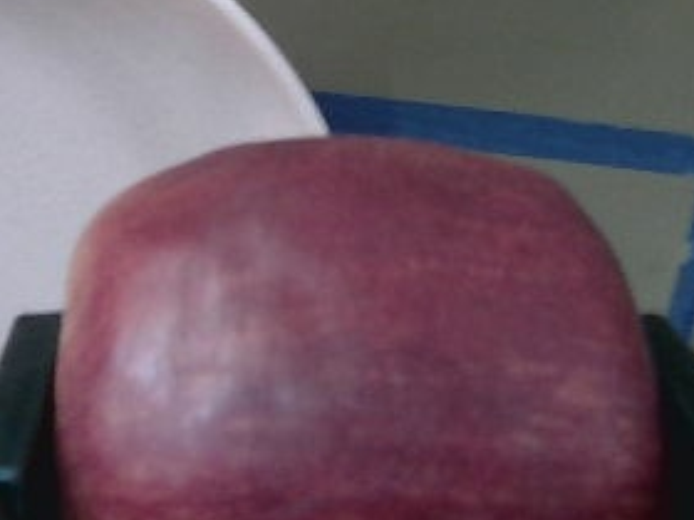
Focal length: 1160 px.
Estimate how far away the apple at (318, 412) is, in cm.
12.8
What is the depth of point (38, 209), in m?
0.256
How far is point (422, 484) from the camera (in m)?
0.121
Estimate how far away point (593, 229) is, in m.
0.148
